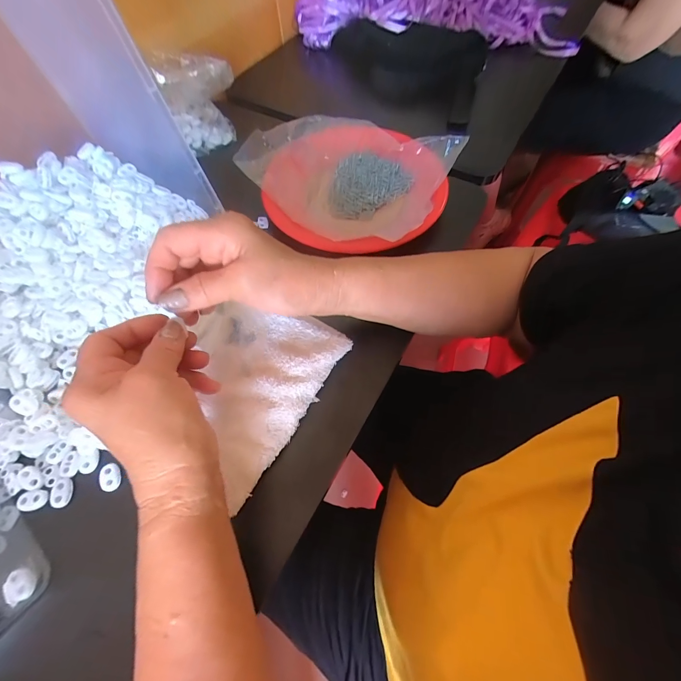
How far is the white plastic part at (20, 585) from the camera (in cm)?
25.2
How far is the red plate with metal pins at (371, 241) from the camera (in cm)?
43.4
